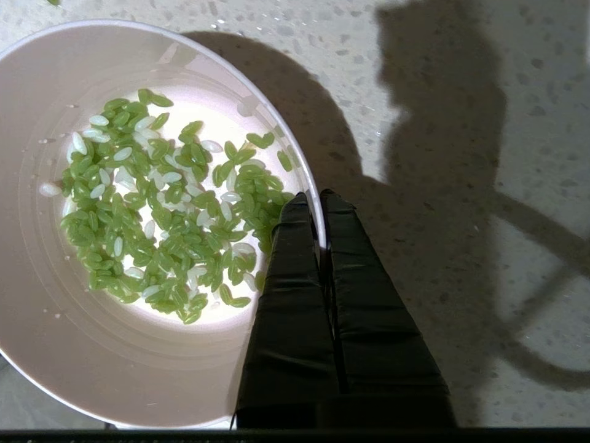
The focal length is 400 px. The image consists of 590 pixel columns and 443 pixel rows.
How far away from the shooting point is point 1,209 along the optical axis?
0.462 feet

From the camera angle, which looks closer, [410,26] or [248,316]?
[410,26]

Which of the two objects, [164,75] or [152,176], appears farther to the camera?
[152,176]

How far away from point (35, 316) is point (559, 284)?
197 millimetres

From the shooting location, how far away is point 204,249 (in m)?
0.15

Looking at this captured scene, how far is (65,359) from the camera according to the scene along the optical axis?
5.71 inches

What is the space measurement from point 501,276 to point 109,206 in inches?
6.13

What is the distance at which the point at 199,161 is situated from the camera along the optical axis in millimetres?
151

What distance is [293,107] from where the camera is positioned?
0.478ft

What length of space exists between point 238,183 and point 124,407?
0.09 m

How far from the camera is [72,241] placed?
0.523 ft

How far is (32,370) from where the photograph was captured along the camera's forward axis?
13.7 cm

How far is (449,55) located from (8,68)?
5.46 inches

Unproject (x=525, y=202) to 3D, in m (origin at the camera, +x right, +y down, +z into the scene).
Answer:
(0.082, -0.007, 0.142)

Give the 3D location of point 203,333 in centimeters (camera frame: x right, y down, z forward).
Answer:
(-3.9, 4.6, 16.2)

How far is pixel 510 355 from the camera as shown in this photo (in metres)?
0.16

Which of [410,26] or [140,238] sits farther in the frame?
[140,238]

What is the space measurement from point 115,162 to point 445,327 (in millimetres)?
146

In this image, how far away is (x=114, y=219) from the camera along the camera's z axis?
0.519 ft

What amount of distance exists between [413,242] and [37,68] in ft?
0.46

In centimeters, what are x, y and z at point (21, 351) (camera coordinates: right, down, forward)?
(-9.9, 4.7, 13.8)
